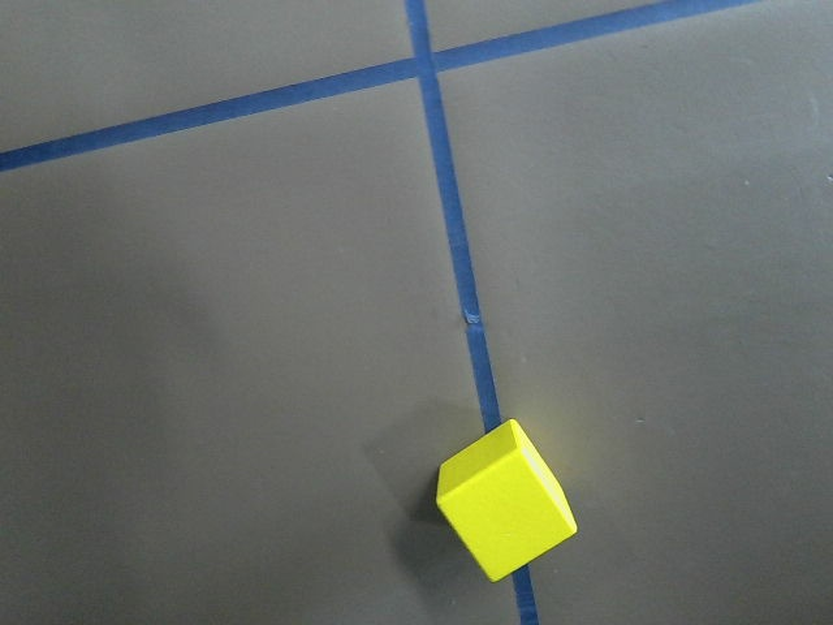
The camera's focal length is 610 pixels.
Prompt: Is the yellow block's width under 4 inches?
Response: Yes

